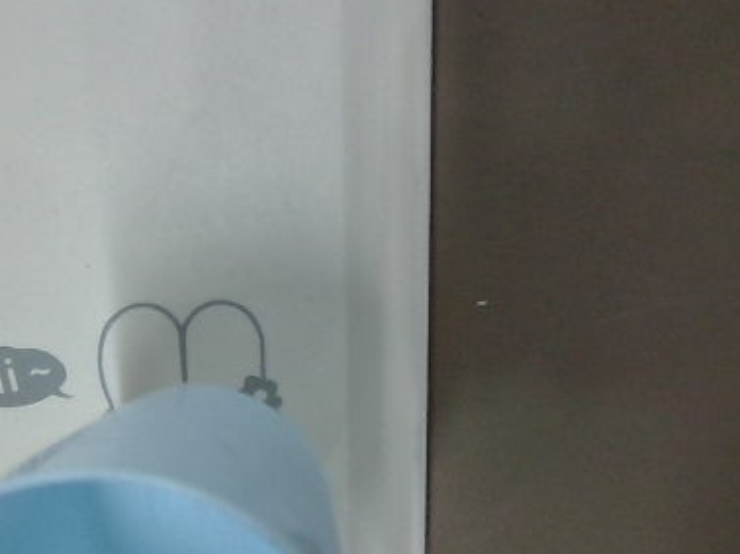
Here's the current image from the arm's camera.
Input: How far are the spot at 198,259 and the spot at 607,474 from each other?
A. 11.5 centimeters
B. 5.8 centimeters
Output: A
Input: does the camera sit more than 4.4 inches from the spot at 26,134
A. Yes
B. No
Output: A
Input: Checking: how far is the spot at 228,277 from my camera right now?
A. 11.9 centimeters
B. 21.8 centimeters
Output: B
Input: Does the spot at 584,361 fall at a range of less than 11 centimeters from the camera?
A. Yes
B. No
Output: B
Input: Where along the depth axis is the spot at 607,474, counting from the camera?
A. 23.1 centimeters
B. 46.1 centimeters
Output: A
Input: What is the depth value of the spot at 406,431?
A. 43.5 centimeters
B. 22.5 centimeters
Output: B
